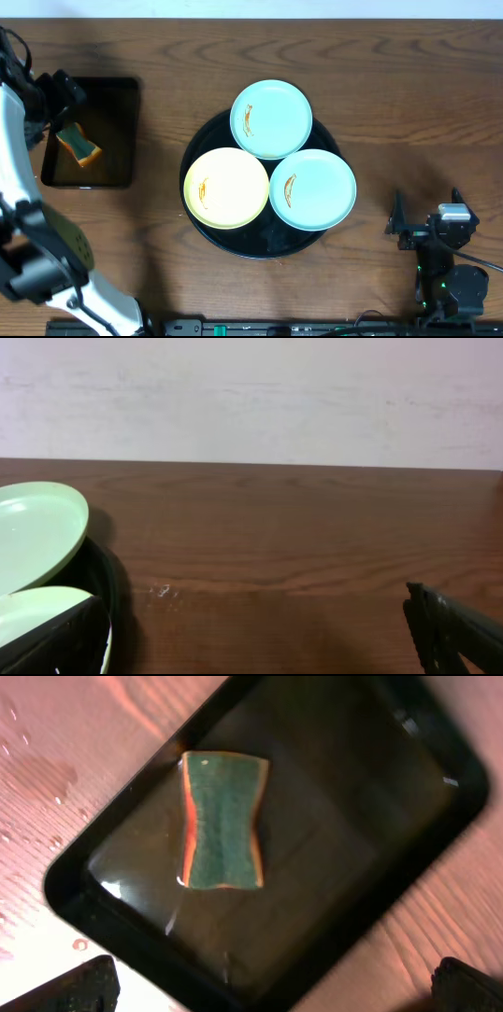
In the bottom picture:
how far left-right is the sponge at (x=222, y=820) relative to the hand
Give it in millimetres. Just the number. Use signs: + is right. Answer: -34
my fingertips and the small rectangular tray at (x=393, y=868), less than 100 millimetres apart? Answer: no
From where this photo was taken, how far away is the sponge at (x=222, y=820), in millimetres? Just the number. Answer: 217
